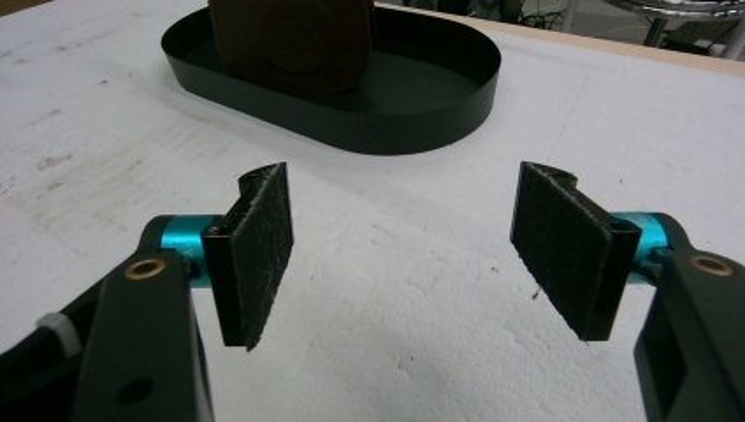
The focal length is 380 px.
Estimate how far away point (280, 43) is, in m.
0.262
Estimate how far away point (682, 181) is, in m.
0.208
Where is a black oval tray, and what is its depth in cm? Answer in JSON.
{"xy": [382, 120], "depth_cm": 22.3}
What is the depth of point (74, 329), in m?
0.066
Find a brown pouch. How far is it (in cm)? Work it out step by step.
Position in the image: (294, 43)
Endpoints: (216, 47), (369, 47)
Size in pixels = 369 - 216 = 153 px
Physical size ~ 10.8 cm
Distance = focal length * physical size / size in pixels = 380 * 10.8 / 153 = 26.8 cm
